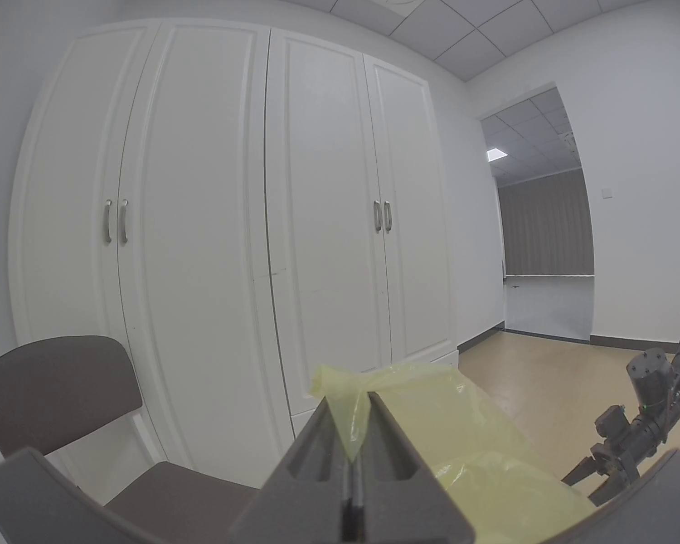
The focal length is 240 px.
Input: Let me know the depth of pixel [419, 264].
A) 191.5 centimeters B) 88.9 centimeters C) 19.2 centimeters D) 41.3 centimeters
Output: B)
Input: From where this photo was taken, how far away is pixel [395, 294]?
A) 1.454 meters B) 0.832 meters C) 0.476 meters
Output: B)
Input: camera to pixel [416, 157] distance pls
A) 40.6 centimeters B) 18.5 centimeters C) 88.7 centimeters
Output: C)
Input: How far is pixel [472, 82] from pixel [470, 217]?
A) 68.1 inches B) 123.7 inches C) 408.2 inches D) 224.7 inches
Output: A)
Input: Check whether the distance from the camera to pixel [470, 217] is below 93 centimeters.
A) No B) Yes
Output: A)
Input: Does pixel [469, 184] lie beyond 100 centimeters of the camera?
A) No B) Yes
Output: B)
